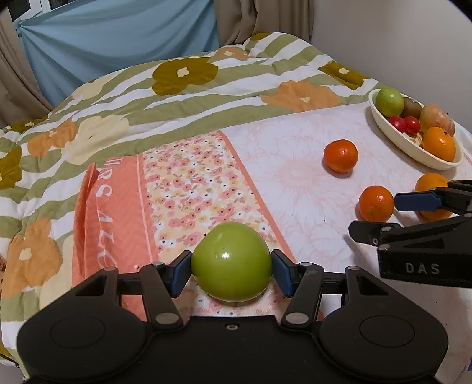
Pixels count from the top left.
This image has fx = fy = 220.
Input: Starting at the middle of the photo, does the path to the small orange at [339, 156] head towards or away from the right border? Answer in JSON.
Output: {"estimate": "towards"}
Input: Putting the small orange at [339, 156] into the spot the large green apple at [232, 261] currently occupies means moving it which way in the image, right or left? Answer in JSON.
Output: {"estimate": "left"}
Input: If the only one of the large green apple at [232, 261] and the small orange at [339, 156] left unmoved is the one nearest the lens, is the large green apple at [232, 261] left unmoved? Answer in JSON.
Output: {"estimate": "yes"}
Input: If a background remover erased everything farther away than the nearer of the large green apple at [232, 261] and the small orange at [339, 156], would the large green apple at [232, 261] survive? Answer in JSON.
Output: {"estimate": "yes"}
